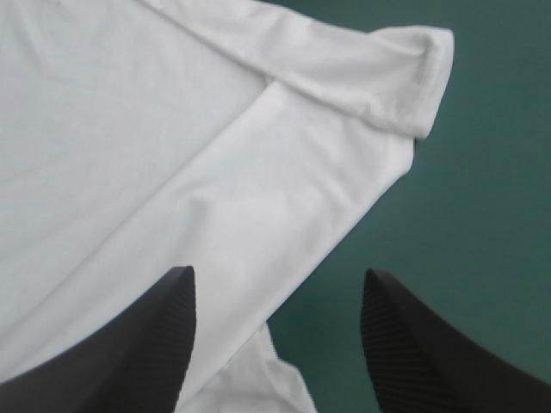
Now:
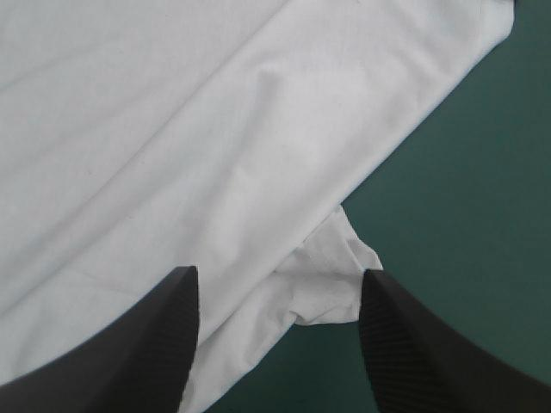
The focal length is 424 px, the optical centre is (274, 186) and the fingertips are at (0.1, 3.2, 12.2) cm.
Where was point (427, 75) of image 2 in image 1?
[340, 203]
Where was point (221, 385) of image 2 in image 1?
out of view
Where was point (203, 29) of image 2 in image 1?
[140, 157]
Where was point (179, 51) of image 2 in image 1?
[116, 176]
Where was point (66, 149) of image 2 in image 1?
[3, 267]
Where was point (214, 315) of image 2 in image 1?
out of view
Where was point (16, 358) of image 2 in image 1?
out of view
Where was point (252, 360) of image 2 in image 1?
out of view
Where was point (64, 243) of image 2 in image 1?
out of view
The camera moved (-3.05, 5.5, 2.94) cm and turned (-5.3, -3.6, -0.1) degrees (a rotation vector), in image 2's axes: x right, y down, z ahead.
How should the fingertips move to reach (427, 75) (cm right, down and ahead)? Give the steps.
Match in image 1: (340, 203)
Lens distortion: small
Without the rotation = (340, 203) rotated by (5.3, 3.6, 0.1) degrees = (368, 164)
Disparity in y = 164 - 75 = 89 px
Pixels from centre = 164 - 186 = -22 px
Depth = (focal length * move down - pixels from centre * move ahead) / disparity = (424 * 5.5 - (-22) * 2.94) / 89 = (2332 - (-64.68)) / 89 = 2396.68 / 89 = 26.9 cm
Right of the camera = (x - centre x) * depth / focal length = (427 - 274) * 26.9 / 424 = 9.7 cm
Down from the camera = (y - centre y) * depth / focal length = (75 - 186) * 26.9 / 424 = -7.0 cm
From the fingertips = (right, down, depth) - fingertips = (9.7, -7.0, 26.9) - (0.1, 3.2, 12.2) = (9.6, -10.2, 14.7) cm
Between the fingers? no
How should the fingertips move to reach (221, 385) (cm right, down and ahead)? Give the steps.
Match in image 1: out of view, so can't triangulate
Depth ~ 25.2 cm
Right of the camera = (x - centre x) * depth / focal length = (221 - 274) * 25.2 / 424 = -3.1 cm
Down from the camera = (y - centre y) * depth / focal length = (385 - 186) * 25.2 / 424 = 11.8 cm
From the fingertips = (right, down, depth) - fingertips = (-3.1, 11.8, 25.2) - (0.1, 3.2, 12.2) = (-3.2, 8.6, 13.0) cm
Between the fingers? no
